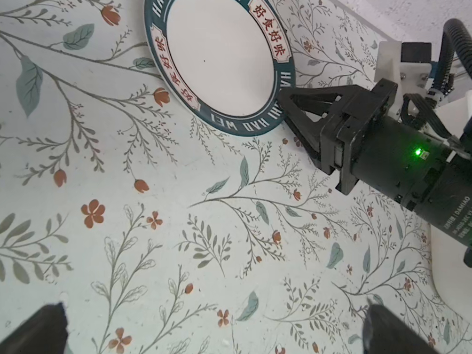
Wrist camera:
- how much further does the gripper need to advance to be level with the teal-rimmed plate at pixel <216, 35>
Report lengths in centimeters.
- 26.1 centimeters
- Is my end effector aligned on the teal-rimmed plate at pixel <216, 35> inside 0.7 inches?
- no
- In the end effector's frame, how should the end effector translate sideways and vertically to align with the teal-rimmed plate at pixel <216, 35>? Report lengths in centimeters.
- left: 0.2 centimeters; up: 3.5 centimeters
